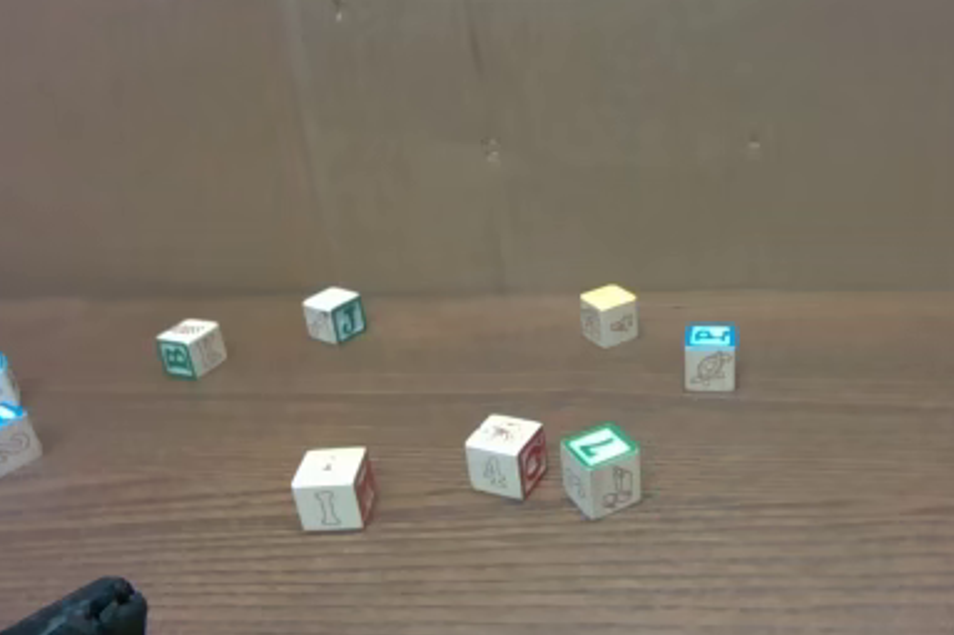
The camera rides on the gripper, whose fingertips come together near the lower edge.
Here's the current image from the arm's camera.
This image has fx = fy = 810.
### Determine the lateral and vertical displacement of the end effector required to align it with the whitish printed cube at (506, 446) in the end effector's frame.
0.035 m to the left / 0.150 m down

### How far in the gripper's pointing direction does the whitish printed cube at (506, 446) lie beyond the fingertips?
0.270 m

